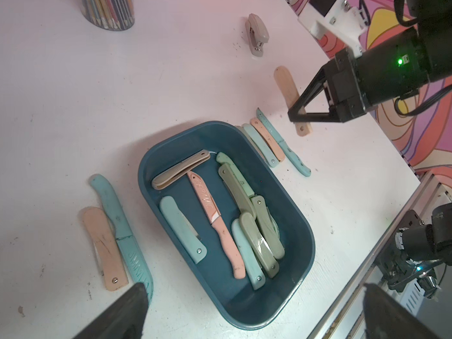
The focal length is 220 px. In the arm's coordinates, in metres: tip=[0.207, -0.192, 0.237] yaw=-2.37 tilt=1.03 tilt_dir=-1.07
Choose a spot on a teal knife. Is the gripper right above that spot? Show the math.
Teal knife: pixel (119, 230)
Spot straight below the gripper: (180, 298)
Error right in the picture ~ -0.084 m
Error up in the picture ~ 0.068 m
Picture right, in the arm's axes = (cos(yaw), sin(yaw)) = (cos(-2.37), sin(-2.37)) = (-0.717, -0.697)
Picture up, in the arm's axes = (-sin(yaw), cos(yaw)) = (0.697, -0.717)
Move = error right * picture right + error up * picture up = -0.084 * (-0.717, -0.697) + 0.068 * (0.697, -0.717) = (0.108, 0.010) m
Goal = tip + move = (0.207, -0.192) + (0.108, 0.010) = (0.315, -0.182) m
Length of the move = sqrt(0.108**2 + 0.010**2) = 0.108 m
Lined up (within 0.02 m)? 0.108 >= 0.02, so no
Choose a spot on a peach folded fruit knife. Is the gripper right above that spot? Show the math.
Peach folded fruit knife: pixel (287, 82)
Spot straight below the gripper: (180, 298)
Error right in the picture ~ 0.090 m
Error up in the picture ~ 0.252 m
Picture right, in the arm's axes = (cos(yaw), sin(yaw)) = (cos(-2.37), sin(-2.37)) = (-0.717, -0.697)
Picture up, in the arm's axes = (-sin(yaw), cos(yaw)) = (0.697, -0.717)
Move = error right * picture right + error up * picture up = 0.090 * (-0.717, -0.697) + 0.252 * (0.697, -0.717) = (0.111, -0.243) m
Goal = tip + move = (0.207, -0.192) + (0.111, -0.243) = (0.318, -0.435) m
Length of the move = sqrt(0.111**2 + (-0.243)**2) = 0.267 m
Lined up (within 0.02 m)? 0.267 >= 0.02, so no
